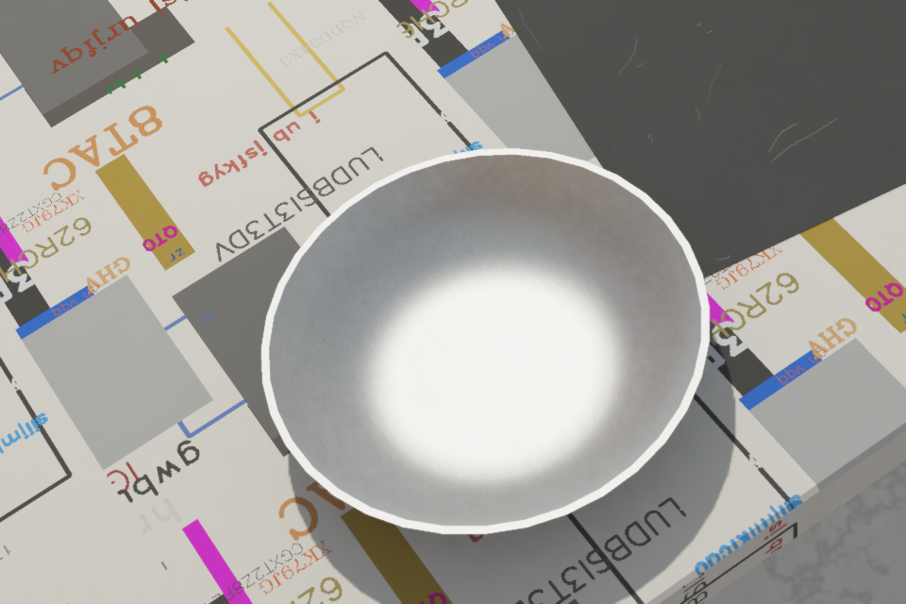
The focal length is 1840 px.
Point (148, 595) sits 71 cm from the camera.
The bowl located at (485, 341) sits 74 cm from the camera.
Point (519, 57) sits 83 cm from the camera.
Point (655, 41) sits 82 cm from the camera.
Point (554, 282) sits 75 cm from the camera.
Point (531, 464) sits 71 cm from the camera.
The range from the camera to point (821, 67) is 79 cm.
Along the camera's viewing axis, point (578, 449) is 71 cm out.
